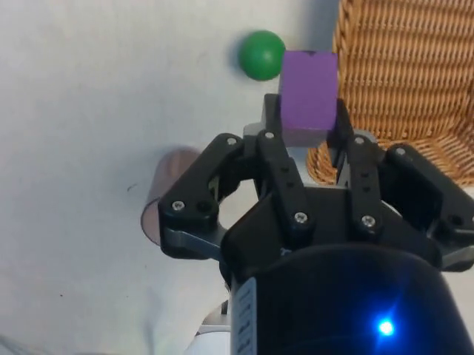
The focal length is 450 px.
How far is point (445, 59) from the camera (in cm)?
42.1
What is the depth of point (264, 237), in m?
0.14
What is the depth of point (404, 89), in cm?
43.6
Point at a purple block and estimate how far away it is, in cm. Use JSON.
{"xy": [308, 84], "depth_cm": 21.3}
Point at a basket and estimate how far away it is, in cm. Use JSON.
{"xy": [405, 51], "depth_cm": 41.5}
